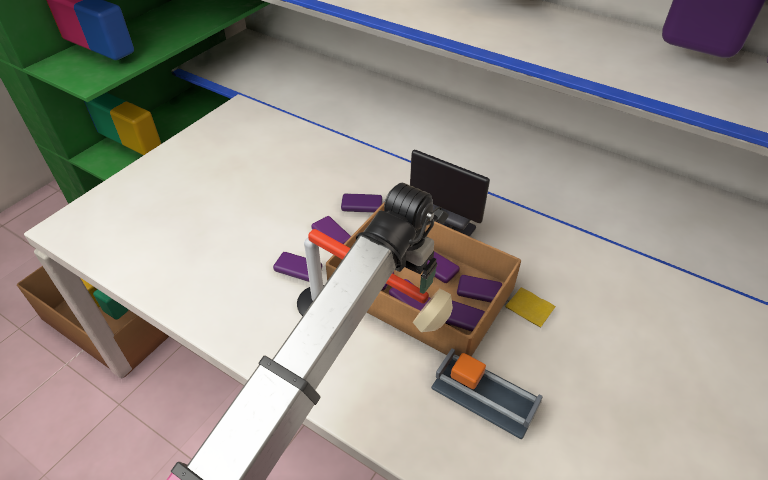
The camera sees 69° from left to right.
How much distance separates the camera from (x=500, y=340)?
4.424ft

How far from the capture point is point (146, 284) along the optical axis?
1463 millimetres

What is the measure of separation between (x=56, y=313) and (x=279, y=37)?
1.506 m

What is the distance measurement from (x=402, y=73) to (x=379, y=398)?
1515 mm

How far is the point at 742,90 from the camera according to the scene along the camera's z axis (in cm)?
145.9

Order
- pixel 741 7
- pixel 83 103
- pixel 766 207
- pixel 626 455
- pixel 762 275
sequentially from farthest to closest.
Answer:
pixel 83 103, pixel 766 207, pixel 762 275, pixel 741 7, pixel 626 455

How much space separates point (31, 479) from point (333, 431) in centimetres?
127.1

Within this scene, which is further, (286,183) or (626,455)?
(286,183)

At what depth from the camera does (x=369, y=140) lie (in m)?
2.071

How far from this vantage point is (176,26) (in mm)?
2199

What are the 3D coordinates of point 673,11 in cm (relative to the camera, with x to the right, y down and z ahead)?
(74.9, -59.1, 145.5)

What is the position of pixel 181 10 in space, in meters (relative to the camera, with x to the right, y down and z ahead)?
(-0.828, -0.938, 2.298)

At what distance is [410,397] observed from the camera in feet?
4.079

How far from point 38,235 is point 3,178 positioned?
4.464ft

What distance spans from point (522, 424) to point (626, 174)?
1.125 metres

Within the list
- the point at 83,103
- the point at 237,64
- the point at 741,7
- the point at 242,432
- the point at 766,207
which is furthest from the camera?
the point at 237,64

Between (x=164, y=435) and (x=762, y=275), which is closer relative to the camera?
(x=762, y=275)

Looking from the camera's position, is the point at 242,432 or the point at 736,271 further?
the point at 736,271

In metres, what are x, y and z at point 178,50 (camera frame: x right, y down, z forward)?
(-0.760, -0.701, 2.080)

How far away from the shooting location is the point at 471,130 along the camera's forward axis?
83.39 inches

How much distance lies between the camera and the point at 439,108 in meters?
2.220

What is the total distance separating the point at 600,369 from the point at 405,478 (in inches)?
20.42

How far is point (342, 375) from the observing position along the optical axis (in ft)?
4.202
